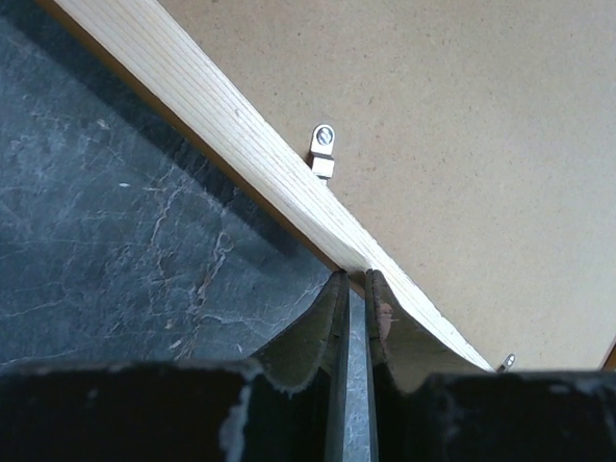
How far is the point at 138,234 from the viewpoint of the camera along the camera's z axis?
0.127 meters

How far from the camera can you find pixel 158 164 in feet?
0.410

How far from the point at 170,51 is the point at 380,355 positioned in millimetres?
78

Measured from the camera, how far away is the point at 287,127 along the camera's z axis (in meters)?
0.130

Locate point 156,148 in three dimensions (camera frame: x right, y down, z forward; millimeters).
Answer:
(-39, -22, 124)

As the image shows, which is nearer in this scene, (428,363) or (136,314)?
(428,363)

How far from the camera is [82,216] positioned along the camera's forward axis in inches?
4.70

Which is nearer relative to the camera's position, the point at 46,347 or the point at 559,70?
the point at 46,347

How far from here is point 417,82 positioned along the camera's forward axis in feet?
0.489

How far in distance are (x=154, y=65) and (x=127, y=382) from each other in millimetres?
83

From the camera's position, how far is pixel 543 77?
0.183 m

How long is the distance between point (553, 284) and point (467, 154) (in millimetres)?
112

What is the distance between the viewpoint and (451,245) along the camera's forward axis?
180 mm

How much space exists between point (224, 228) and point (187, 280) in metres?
0.019

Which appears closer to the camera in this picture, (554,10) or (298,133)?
(298,133)

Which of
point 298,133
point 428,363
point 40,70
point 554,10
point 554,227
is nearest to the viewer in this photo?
point 428,363

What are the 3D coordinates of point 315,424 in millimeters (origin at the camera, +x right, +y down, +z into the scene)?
(1, 21, 49)

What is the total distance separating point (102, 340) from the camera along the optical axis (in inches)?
5.16

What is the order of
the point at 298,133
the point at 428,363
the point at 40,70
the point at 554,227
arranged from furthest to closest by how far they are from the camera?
the point at 554,227 > the point at 298,133 > the point at 40,70 > the point at 428,363

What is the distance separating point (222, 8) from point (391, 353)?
9.1cm

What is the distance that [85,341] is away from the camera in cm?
12.9

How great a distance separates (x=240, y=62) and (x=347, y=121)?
0.037 metres

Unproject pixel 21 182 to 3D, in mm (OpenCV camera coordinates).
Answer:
(-66, -11, 111)
